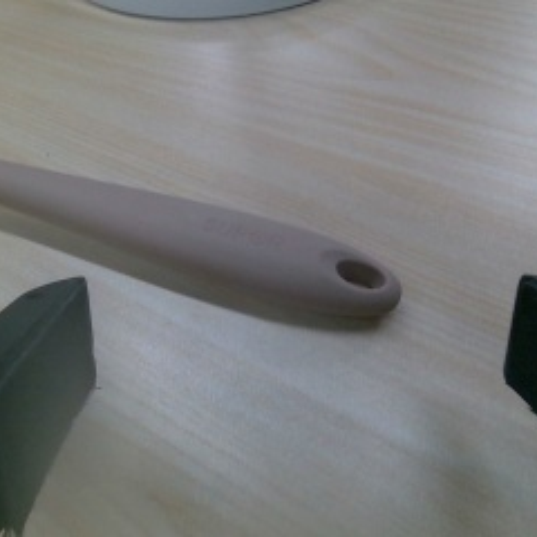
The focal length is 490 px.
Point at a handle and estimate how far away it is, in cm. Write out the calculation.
Location: (262, 256)
Endpoints: (181, 267), (200, 205)
Apparent span = √((200 - 181)² + (267 - 205)²) = 65 px
True span ≈ 1.9 cm
Distance = focal length · true span / apparent span = 490 · 1.9 / 65 = 14.3 cm
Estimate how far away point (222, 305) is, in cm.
14.2
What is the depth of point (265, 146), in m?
0.177
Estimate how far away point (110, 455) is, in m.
0.120
